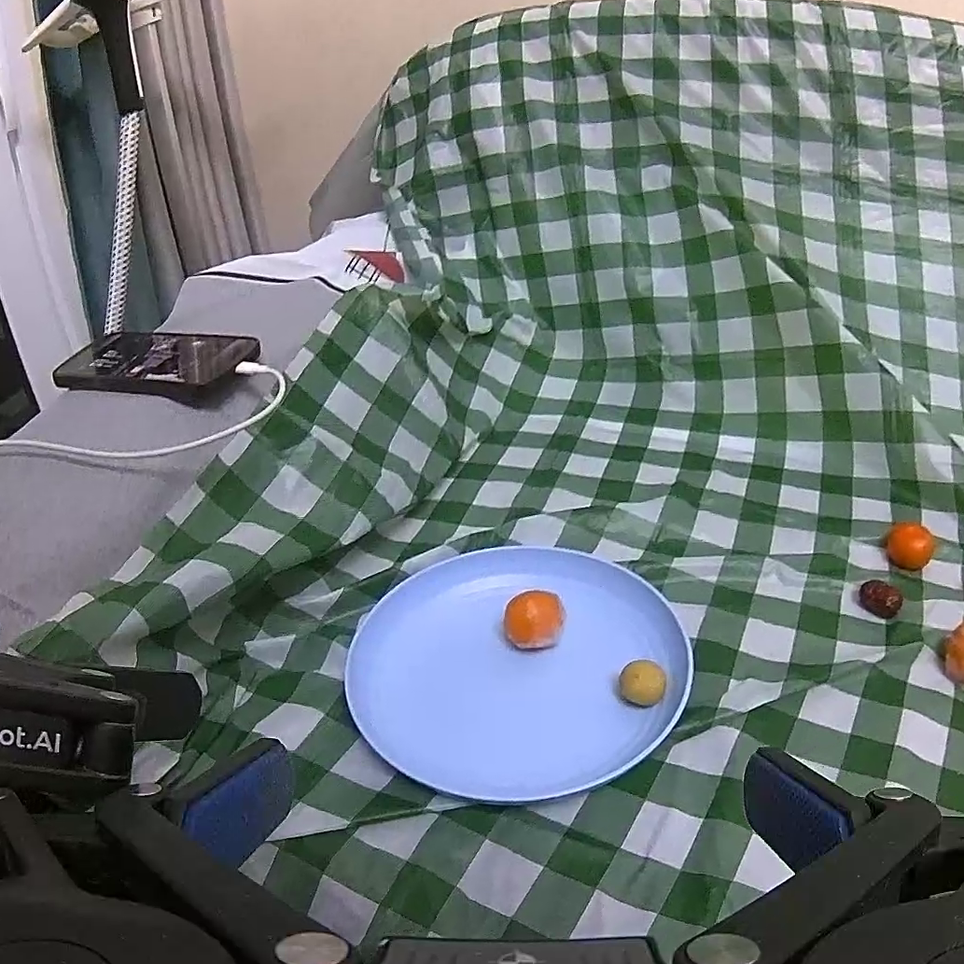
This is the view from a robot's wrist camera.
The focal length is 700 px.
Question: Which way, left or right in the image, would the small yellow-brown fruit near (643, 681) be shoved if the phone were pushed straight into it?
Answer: right

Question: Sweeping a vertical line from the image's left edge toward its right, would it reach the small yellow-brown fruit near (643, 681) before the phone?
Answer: no

